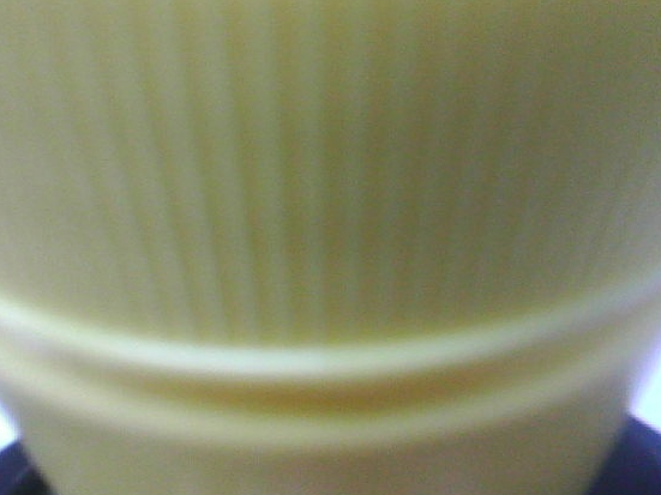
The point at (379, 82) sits 6.5 cm from the camera.
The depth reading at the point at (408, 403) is 7.5 cm.
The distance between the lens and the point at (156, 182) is 6.9 cm.
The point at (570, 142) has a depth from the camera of 8.3 cm.
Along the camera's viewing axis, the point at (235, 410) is 7.2 cm out.
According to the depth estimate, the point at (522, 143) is 7.7 cm from the camera.
